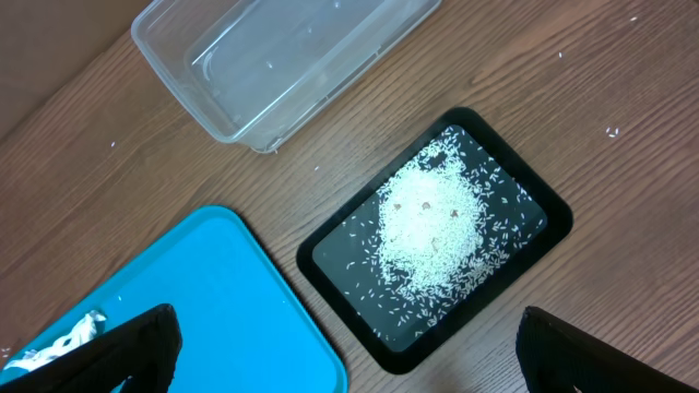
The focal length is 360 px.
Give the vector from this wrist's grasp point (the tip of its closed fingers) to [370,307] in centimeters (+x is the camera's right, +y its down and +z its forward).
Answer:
(3.0, 10.3, 34.0)

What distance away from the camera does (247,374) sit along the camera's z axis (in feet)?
1.466

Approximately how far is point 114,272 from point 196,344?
0.508 feet

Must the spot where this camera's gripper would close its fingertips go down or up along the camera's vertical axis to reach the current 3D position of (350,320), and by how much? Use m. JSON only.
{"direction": "down", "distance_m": 0.120}

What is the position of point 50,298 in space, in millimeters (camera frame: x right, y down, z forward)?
(-417, 146, 494)

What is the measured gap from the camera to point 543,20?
0.439 metres

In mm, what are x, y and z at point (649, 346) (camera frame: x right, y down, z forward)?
(340, 171, 395)

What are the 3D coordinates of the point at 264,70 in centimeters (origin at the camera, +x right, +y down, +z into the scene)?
(-11.0, -16.8, 47.5)

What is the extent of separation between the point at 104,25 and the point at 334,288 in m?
0.477

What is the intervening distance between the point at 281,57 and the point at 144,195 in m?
0.268

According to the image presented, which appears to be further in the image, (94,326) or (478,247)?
(94,326)

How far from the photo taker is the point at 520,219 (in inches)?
16.59

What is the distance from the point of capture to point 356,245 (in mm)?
443

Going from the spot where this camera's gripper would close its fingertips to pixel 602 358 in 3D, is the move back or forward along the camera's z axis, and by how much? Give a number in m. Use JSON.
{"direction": "back", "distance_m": 0.030}

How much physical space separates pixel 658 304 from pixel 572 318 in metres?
0.093

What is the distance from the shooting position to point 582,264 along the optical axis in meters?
0.410

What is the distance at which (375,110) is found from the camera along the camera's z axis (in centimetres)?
45.7

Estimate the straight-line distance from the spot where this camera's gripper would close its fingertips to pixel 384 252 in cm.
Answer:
34.8

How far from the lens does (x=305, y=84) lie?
37.8 cm

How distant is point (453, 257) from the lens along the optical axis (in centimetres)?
42.7

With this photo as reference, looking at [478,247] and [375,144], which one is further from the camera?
[375,144]

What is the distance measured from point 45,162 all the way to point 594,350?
665 mm

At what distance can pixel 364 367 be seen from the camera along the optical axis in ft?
1.418

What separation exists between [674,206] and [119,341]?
537 mm
